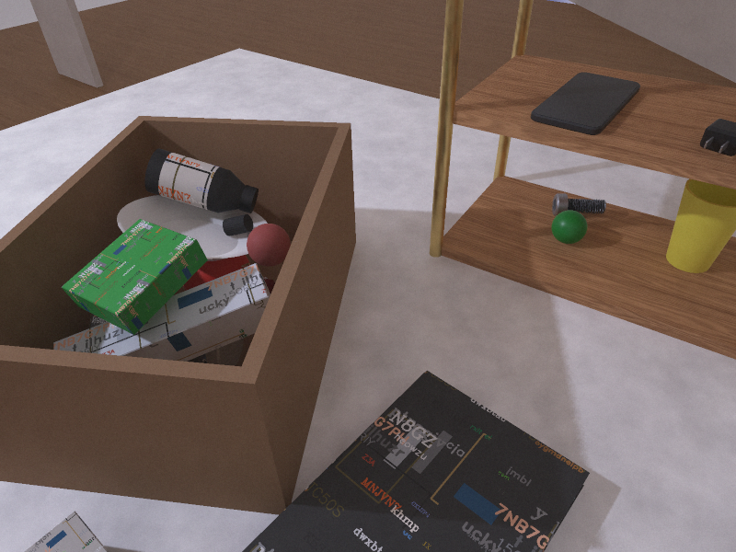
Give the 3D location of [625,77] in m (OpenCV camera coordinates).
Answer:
(0.307, -0.236, 0.629)

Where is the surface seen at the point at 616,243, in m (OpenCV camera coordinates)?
(0.321, -0.042, 0.679)

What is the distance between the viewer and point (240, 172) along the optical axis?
658 mm

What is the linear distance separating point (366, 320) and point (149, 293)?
0.251 meters

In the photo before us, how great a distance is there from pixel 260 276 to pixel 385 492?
0.210 metres

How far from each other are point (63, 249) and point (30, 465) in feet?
0.640

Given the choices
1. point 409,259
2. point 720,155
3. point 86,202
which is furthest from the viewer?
point 409,259

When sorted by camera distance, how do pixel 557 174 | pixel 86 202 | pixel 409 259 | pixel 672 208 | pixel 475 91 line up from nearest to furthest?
pixel 86 202 → pixel 475 91 → pixel 409 259 → pixel 672 208 → pixel 557 174

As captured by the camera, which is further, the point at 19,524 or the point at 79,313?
the point at 79,313

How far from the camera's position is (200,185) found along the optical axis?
0.573 meters

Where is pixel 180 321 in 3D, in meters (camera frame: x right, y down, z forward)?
(-0.159, 0.039, 0.448)

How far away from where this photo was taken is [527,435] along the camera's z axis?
460 millimetres

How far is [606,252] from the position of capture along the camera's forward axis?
2.182 ft

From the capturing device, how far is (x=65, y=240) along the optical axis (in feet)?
1.665

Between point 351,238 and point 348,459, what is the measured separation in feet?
1.012

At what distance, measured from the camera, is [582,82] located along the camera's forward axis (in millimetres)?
598

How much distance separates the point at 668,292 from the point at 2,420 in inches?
25.95

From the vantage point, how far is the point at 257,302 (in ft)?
1.478

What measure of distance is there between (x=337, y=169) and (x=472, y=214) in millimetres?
263

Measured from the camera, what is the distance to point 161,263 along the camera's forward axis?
0.437m

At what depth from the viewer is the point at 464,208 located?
2.550ft

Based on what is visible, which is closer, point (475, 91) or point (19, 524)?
point (19, 524)
